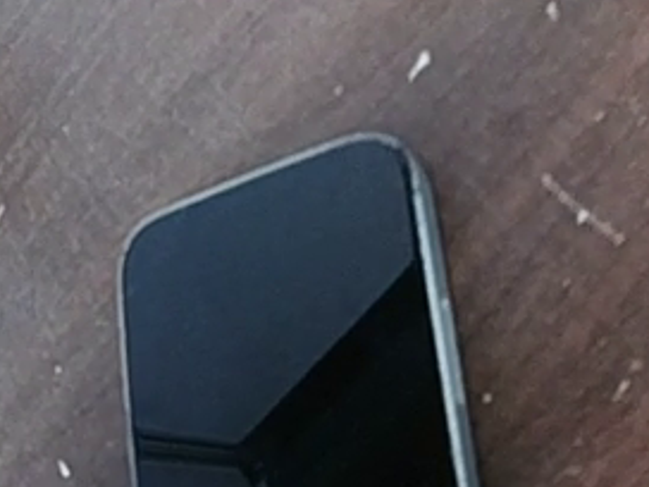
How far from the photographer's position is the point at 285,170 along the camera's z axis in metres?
0.156

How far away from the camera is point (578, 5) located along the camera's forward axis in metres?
0.140

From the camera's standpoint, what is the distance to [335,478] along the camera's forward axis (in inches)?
5.34

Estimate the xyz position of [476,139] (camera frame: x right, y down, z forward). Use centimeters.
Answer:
(2.7, -1.9, 14.4)

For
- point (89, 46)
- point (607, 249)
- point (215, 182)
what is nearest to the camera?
point (607, 249)

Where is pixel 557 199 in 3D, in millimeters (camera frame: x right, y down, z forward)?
(39, -8, 134)

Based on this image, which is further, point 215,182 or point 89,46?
point 89,46

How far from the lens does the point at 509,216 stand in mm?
137

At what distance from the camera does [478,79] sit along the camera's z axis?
0.481 ft

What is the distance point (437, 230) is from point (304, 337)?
0.031 m

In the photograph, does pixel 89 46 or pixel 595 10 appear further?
pixel 89 46

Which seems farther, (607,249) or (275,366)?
(275,366)

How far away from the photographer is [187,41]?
18.9cm

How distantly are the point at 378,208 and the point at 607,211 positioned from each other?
4.0 centimetres

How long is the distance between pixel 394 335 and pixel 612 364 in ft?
0.121

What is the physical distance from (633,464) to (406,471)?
0.038 meters

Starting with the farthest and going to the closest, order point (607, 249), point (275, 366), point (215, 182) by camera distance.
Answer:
point (215, 182) > point (275, 366) > point (607, 249)

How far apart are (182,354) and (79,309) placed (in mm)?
43

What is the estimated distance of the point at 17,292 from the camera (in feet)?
0.664

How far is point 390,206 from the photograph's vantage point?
143mm

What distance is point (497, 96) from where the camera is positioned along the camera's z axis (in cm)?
14.4

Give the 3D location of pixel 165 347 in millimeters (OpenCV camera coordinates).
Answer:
(-33, 21, 161)

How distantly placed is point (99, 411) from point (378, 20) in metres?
0.106
